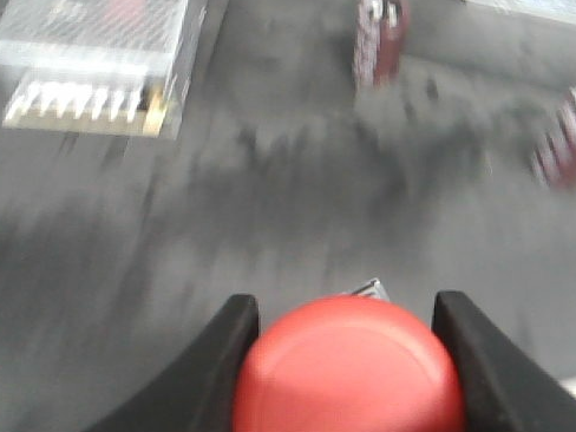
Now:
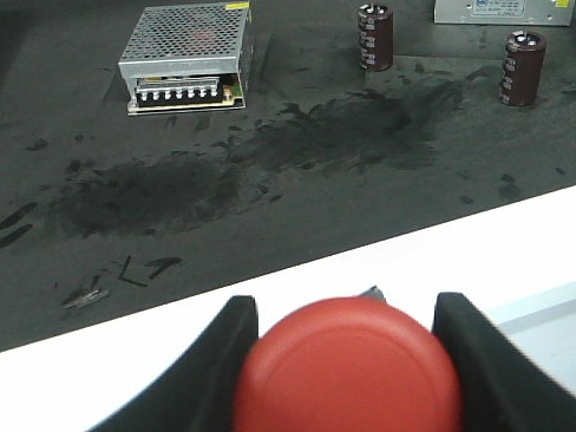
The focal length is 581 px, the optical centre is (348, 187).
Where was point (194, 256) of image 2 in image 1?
[71, 413]
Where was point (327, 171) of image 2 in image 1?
[280, 269]
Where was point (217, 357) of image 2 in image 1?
on the gripper
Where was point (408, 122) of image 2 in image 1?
[403, 189]
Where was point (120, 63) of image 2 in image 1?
out of view
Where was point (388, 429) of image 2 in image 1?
moved
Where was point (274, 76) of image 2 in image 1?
[230, 66]
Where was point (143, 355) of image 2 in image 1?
out of view
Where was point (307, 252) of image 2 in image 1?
hidden
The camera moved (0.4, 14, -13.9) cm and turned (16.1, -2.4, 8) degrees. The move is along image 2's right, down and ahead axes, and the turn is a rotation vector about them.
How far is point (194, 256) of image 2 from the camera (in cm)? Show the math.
Same point in image 1: (71, 413)
Lens distortion: small
Without the rotation = (71, 413) rotated by (-16.1, 2.4, -8) degrees = (105, 667)
Parallax in y = 667 − 256 = 411 px
Pixels from centre = 667 − 187 = 480 px
Depth = (focal length × move down − pixels from centre × move ahead) ÷ parallax = (581 × 14 − 480 × (-13.9)) ÷ 411 = (8134 − (-6672)) ÷ 411 = 14806 ÷ 411 = 36.0 cm
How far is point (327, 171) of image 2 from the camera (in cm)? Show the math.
Same point in image 1: (280, 269)
Lens distortion: small
Without the rotation = (280, 269) rotated by (-16.1, 2.4, -8) degrees = (325, 454)
Parallax in y = 454 − 171 = 283 px
Pixels from centre = 454 − 187 = 267 px
Depth = (focal length × move down − pixels from centre × move ahead) ÷ parallax = (581 × 14 − 267 × (-13.9)) ÷ 283 = (8134 − (-3711.3)) ÷ 283 = 11845.3 ÷ 283 = 41.9 cm
